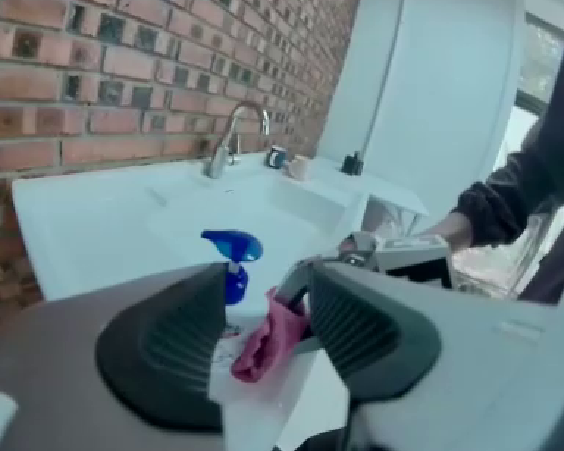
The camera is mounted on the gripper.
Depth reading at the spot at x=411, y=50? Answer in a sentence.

The camera is 1214 mm from the spot at x=411, y=50.

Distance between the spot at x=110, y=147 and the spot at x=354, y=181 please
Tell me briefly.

About 1257 mm, straight-line.

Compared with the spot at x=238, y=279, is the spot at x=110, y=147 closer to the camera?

no

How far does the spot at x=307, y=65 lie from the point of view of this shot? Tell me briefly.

937 mm, roughly.

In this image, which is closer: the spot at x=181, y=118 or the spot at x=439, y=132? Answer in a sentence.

The spot at x=181, y=118 is in front.

